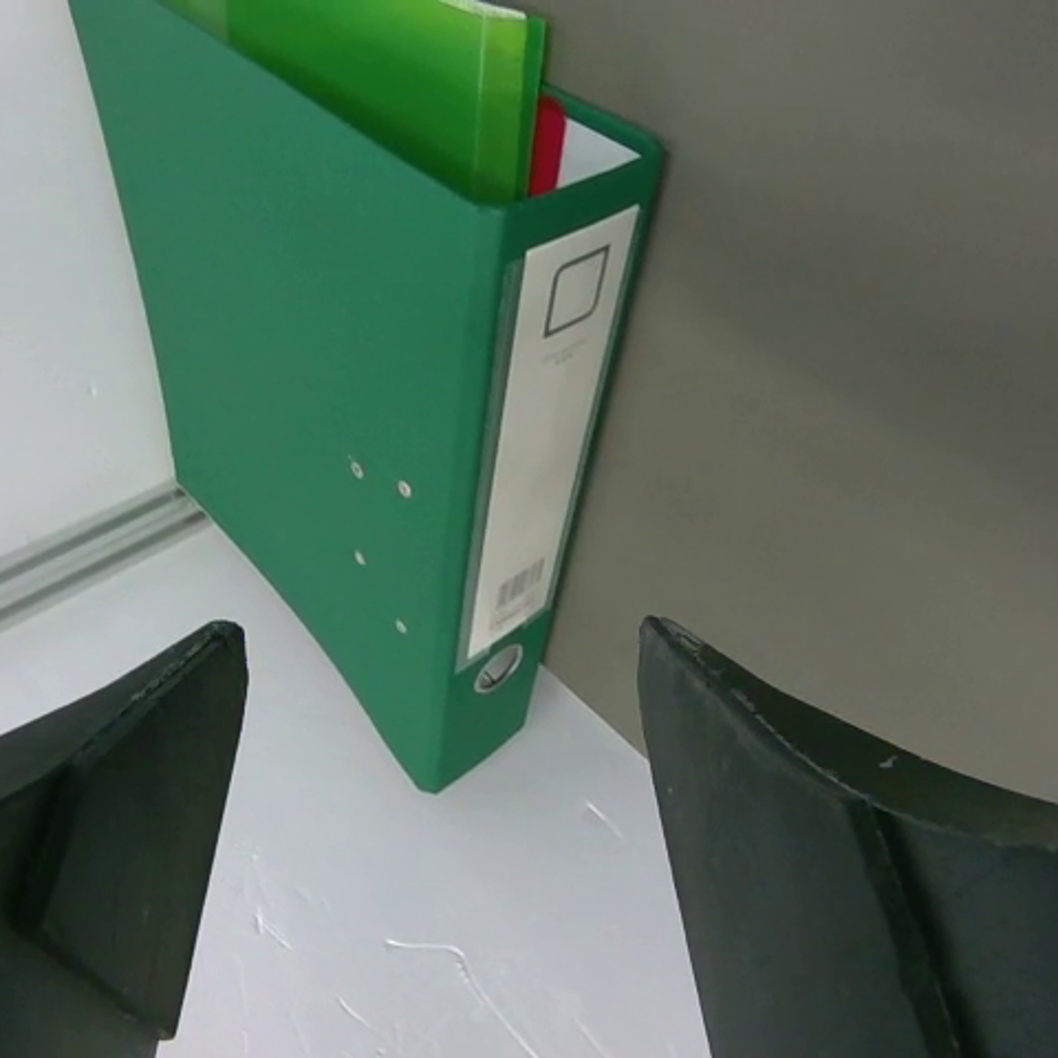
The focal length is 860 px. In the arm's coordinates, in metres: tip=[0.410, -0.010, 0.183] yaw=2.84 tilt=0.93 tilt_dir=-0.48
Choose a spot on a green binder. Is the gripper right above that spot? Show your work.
Green binder: pixel (384, 347)
Spot straight below the gripper: (938, 352)
Gap right in the picture ≈ -0.132 m
Gap up in the picture ≈ -0.030 m
Picture right, in the arm's axes = (cos(yaw), sin(yaw)) = (cos(2.84), sin(2.84)) = (-0.955, 0.297)
Picture up, in the arm's axes = (-sin(yaw), cos(yaw)) = (-0.297, -0.955)
Move = gap right * picture right + gap up * picture up = -0.132 * (-0.955, 0.297) + (-0.030) * (-0.297, -0.955) = (0.135, -0.011) m
Goal = tip + move = (0.410, -0.010) + (0.135, -0.011) = (0.545, -0.021) m
Length of the move = sqrt(0.135^2 + (-0.011)^2) = 0.135 m
Lined up (within 0.02 m)? 0.135 >= 0.02, so no
